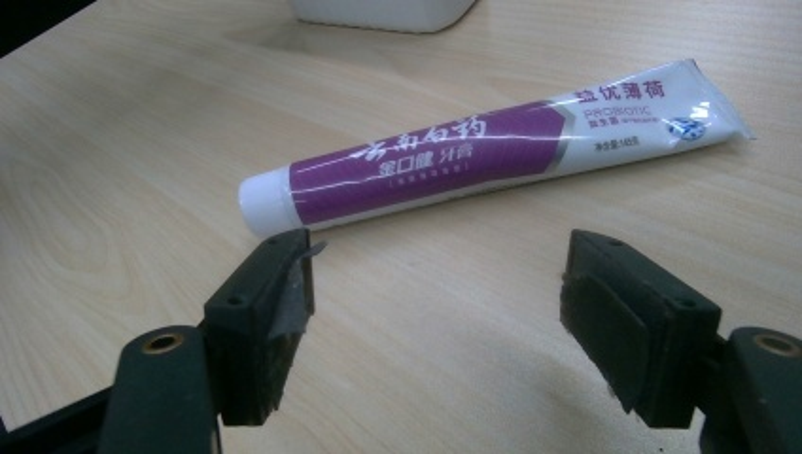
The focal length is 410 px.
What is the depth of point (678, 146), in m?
0.15
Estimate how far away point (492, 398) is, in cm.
12.9
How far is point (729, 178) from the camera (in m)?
0.15
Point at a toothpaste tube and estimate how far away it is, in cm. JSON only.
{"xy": [653, 114], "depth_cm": 16.0}
